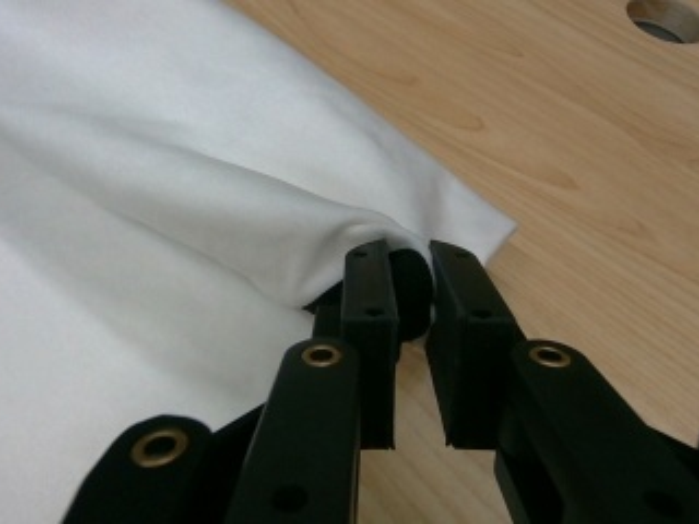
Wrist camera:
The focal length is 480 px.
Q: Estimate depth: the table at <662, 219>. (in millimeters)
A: About 201mm.
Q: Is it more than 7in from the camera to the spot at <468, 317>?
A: no
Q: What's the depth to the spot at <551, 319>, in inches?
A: It's roughly 6.8in from the lens.
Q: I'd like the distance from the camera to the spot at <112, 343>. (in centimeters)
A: It's 15.4cm away.
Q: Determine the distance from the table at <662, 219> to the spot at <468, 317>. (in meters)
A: Estimated: 0.173m.
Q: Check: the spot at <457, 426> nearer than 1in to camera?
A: no
